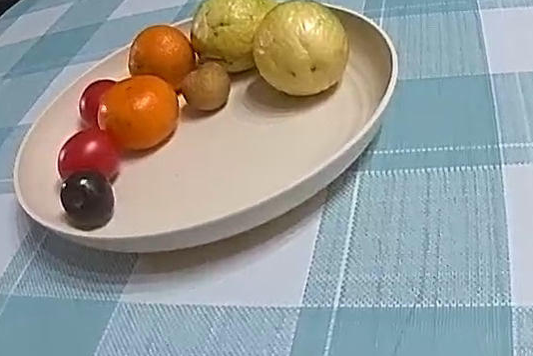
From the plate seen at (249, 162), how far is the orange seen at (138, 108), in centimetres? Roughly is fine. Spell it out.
seven centimetres
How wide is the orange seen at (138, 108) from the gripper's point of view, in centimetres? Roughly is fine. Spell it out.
four centimetres
